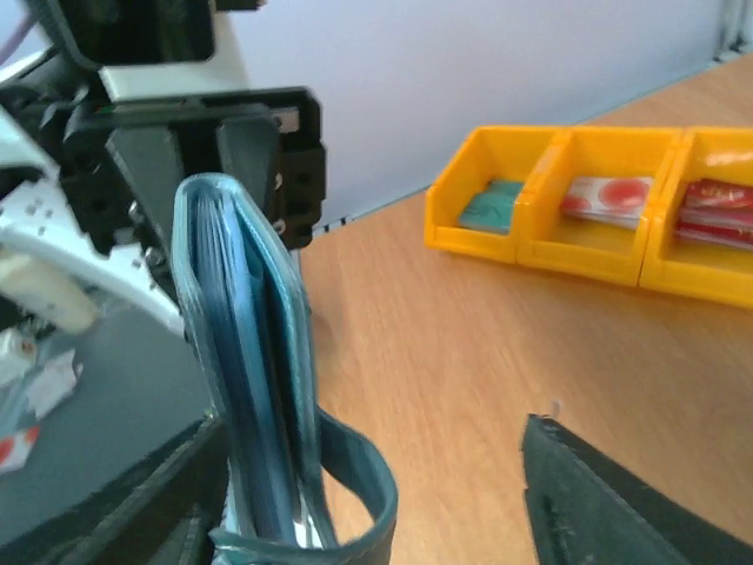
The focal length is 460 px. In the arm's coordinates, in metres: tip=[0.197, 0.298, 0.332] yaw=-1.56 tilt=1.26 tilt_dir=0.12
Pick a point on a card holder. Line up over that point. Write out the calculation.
Card holder: at (241, 365)
Going straight down, the gripper lands at: (387, 458)
Gap right in the image ≈ -0.020 m
Gap up in the image ≈ 0.008 m
Image right, in the arm's axes = (cos(yaw), sin(yaw)) = (cos(-1.56), sin(-1.56)) = (0.011, -1.000)
Image up, in the arm's axes = (-sin(yaw), cos(yaw)) = (1.000, 0.011)
Move = gap right × image right + gap up × image up = -0.020 × (0.011, -1.000) + 0.008 × (1.000, 0.011) = (0.008, 0.020) m
Goal = tip + move = (0.197, 0.298) + (0.008, 0.020) = (0.205, 0.318) m
Distance to move = √(0.008² + 0.020²) = 0.022 m
Already lined up (within 0.02 m)? 0.022 ≥ 0.02, so no
